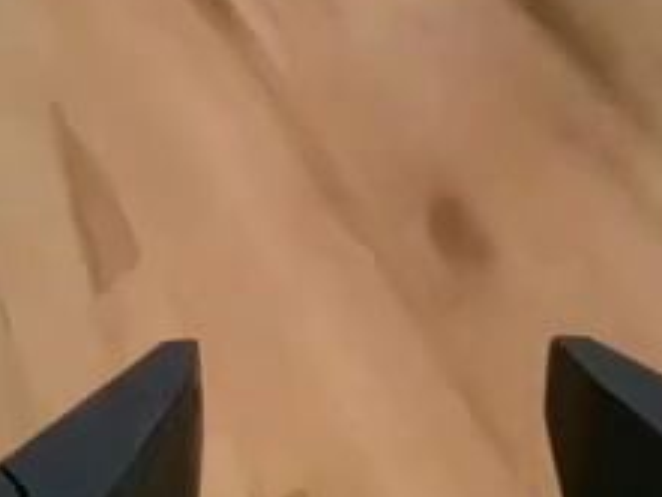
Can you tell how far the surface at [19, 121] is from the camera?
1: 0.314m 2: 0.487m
2: 0.487m
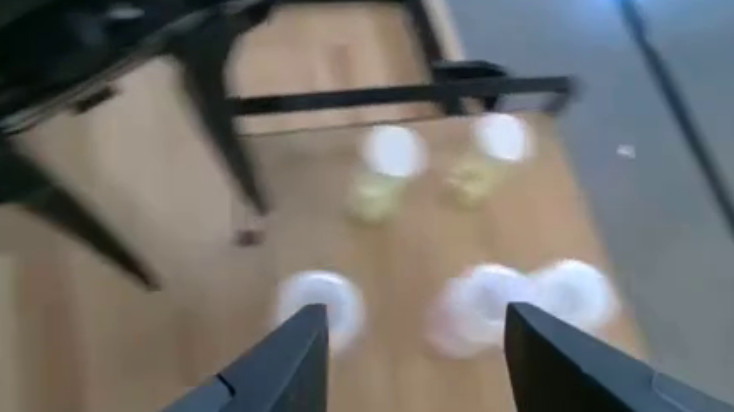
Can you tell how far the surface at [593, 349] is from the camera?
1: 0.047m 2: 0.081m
2: 0.081m
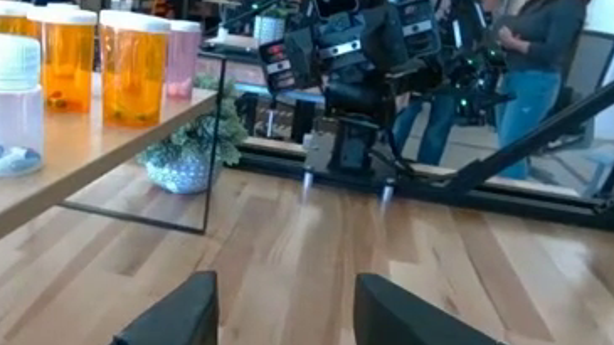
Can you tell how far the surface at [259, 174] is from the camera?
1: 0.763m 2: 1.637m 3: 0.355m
1: 0.763m
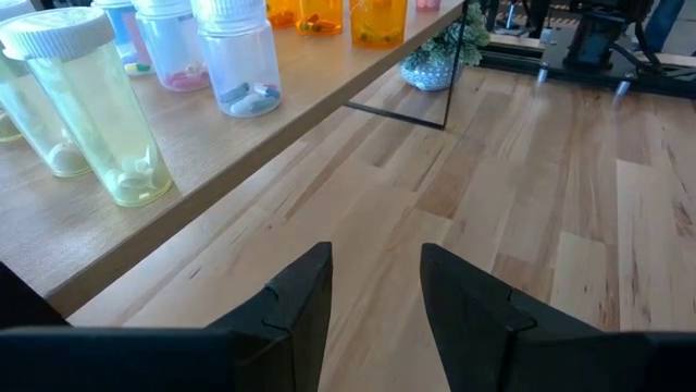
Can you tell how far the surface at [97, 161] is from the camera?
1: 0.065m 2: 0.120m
2: 0.120m
